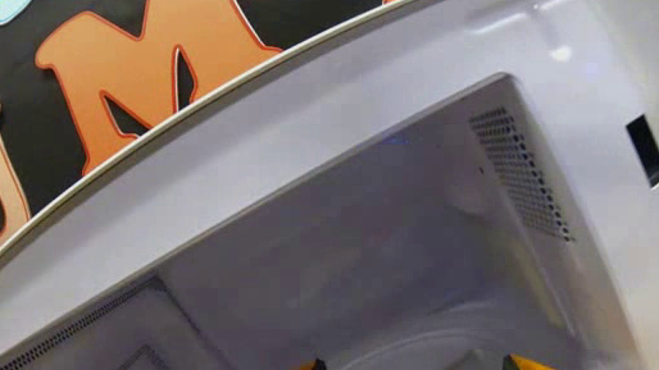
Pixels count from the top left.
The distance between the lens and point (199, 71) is 49.1 centimetres.
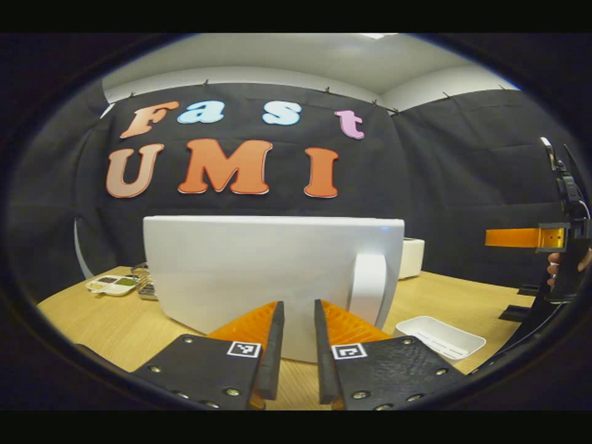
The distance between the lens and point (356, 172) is 78.9 centimetres.
